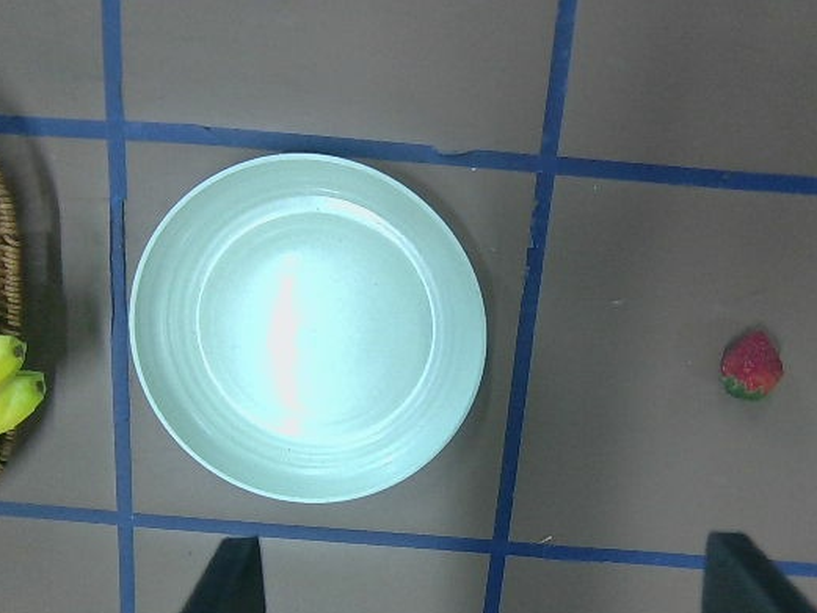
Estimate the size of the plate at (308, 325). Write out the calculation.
Physical span ≈ 19.6 cm
Edges: (130, 328), (485, 328)
Span in pixels = 485 − 130 = 355 px
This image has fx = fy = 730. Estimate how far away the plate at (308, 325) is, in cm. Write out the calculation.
Depth = focal length × physical span / span in pixels = 730 × 19.6 / 355 = 40.3 cm
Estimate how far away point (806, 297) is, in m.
0.423
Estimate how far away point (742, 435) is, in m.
0.446
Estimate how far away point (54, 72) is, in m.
0.394
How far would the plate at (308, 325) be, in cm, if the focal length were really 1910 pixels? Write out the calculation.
Depth = focal length × physical span / span in pixels = 1910 × 19.6 / 355 = 105.5 cm
